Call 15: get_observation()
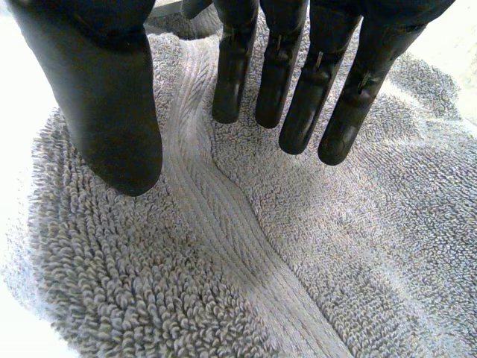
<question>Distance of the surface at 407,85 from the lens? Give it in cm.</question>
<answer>26cm from the camera.</answer>
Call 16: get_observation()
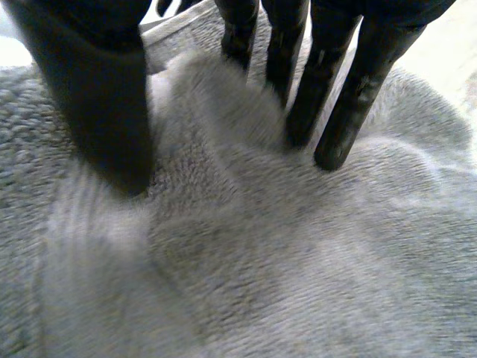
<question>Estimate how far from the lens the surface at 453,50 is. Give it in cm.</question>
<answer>50cm.</answer>
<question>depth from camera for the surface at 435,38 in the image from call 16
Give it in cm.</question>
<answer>52cm from the camera.</answer>
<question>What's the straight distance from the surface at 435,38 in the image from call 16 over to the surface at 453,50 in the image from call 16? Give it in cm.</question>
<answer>4cm</answer>
